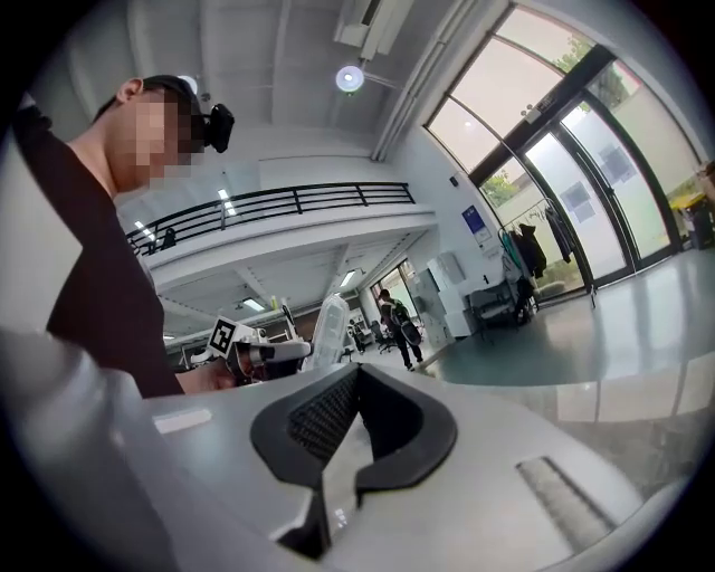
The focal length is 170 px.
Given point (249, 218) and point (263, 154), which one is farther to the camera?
point (263, 154)

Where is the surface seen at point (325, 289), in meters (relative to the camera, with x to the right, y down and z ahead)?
(-1.150, 0.274, 5.216)

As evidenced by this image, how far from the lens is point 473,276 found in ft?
9.499

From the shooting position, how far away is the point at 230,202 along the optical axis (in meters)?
2.388

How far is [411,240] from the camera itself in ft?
13.181

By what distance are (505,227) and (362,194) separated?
2639mm

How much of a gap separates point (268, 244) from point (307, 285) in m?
2.555

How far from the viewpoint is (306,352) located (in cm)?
25.3

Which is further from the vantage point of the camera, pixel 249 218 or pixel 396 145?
pixel 396 145

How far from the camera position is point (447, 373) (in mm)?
1942

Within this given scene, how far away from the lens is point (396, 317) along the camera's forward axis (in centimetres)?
294.0

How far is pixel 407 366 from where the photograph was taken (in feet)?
9.595

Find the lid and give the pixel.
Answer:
(326, 325)

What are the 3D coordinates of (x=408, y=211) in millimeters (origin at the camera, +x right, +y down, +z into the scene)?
(868, -1311, 2987)

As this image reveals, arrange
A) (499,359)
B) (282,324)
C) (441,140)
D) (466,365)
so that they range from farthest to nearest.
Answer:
(282,324) → (441,140) → (466,365) → (499,359)

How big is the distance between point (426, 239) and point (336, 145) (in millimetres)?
3140

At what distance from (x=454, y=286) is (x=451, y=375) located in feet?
5.234

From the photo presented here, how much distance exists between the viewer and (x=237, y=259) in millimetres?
1922
